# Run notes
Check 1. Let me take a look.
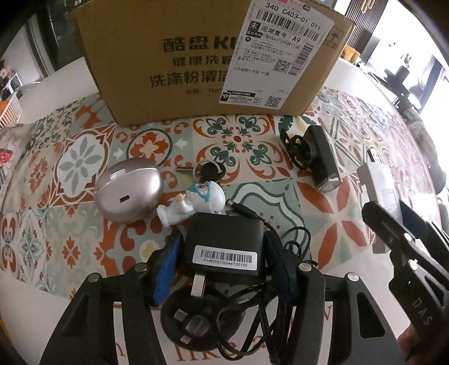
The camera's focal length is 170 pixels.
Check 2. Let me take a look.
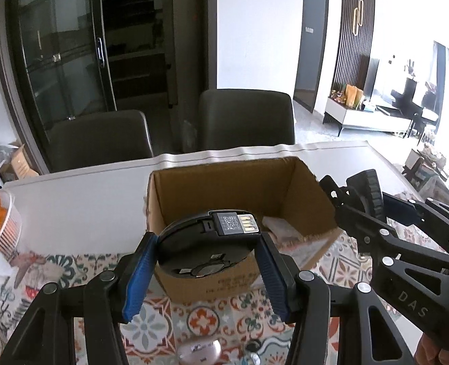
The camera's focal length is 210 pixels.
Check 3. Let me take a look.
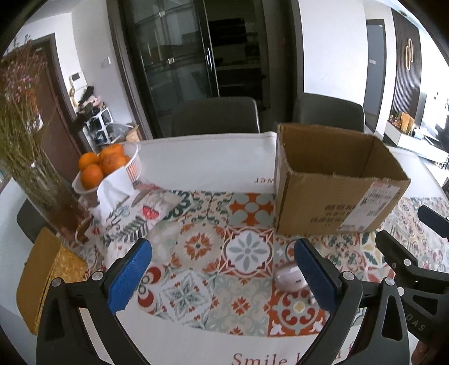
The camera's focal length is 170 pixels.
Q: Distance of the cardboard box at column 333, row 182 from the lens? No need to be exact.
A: 190 millimetres.
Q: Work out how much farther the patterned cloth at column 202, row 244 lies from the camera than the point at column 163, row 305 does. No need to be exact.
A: 81 millimetres.
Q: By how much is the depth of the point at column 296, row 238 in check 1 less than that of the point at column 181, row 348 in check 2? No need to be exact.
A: 68 millimetres.
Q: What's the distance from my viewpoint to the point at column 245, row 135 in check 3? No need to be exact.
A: 592 millimetres.
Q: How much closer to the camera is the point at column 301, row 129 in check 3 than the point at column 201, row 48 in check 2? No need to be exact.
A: 904 millimetres.
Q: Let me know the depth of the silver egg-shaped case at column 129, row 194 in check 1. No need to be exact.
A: 113 millimetres.
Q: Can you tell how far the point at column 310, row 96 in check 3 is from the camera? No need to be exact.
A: 615 millimetres.
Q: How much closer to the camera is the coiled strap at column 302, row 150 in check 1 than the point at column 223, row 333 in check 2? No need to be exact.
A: 87 millimetres.
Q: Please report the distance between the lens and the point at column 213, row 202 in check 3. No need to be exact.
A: 386 millimetres.
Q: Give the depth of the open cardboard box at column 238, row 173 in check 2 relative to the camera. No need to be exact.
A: 314 millimetres.
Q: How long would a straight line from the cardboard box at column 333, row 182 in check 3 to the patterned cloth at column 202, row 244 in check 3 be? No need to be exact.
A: 245 millimetres.
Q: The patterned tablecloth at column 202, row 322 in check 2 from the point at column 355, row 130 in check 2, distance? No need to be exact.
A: 3043 millimetres.
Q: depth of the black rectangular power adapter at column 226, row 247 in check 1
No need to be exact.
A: 98 millimetres.
